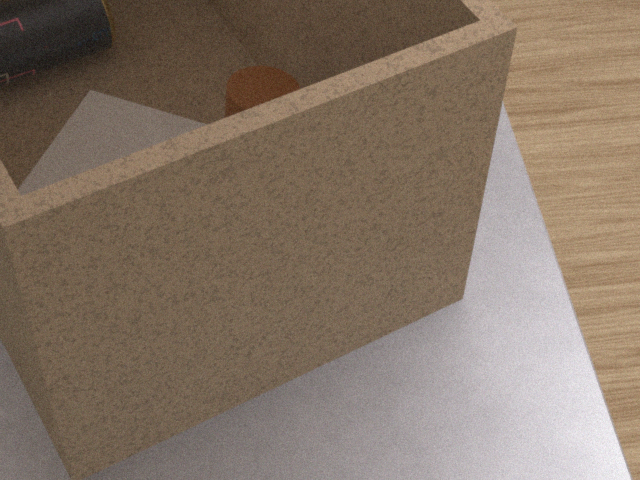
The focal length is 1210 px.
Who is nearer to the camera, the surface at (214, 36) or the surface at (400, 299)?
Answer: The surface at (400, 299).
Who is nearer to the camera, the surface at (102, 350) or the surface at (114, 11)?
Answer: The surface at (102, 350).
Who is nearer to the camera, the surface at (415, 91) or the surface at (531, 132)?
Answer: The surface at (415, 91).
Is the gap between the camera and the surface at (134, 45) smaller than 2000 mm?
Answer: Yes.
